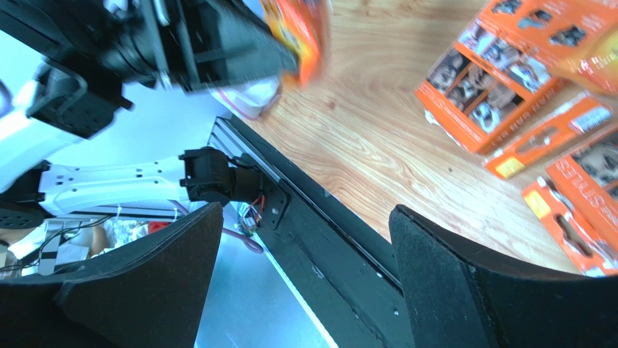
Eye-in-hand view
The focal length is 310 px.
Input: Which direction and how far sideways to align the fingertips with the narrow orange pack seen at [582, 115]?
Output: right 19.9 cm
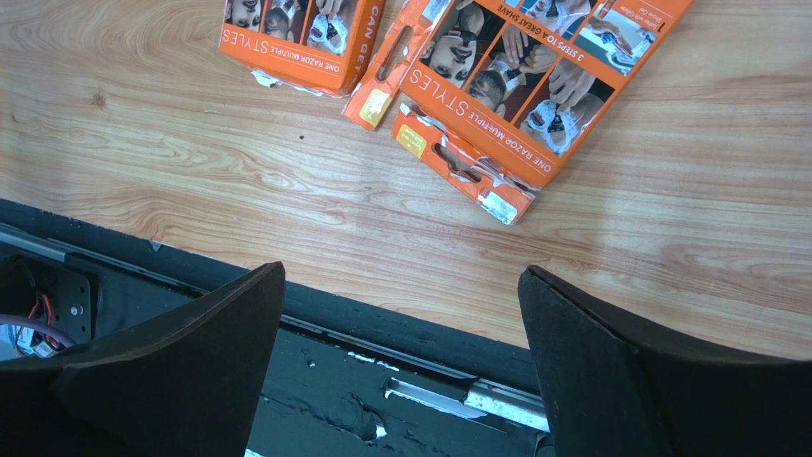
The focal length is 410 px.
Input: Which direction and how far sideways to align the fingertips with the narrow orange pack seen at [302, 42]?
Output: left 6.0 cm
